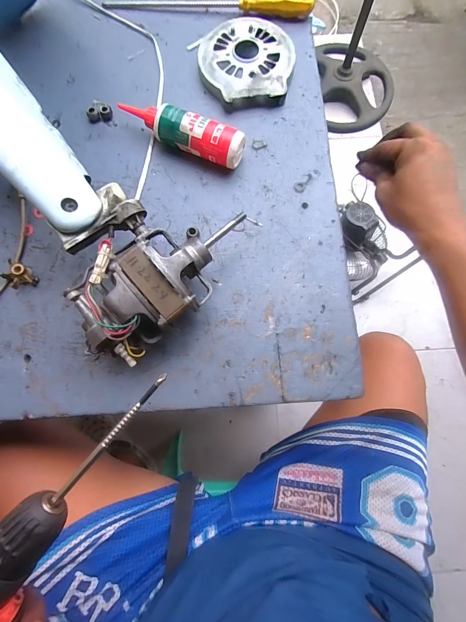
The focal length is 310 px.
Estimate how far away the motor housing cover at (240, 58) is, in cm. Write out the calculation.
Edge pixels: (197, 62), (295, 62)
True size ≈ 13.2 cm
Size in pixels = 295 - 197 = 98 px
Distance from the camera = focal length · true size / size in pixels = 310 · 13.2 / 98 = 41.8 cm
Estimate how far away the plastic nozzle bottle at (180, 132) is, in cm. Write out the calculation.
Edge pixels: (118, 103), (243, 155)
True size ≈ 16.3 cm
Size in pixels = √((243 - 118)² + (155 - 103)²) = 135 px
Distance from the camera = focal length · true size / size in pixels = 310 · 16.3 / 135 = 37.4 cm
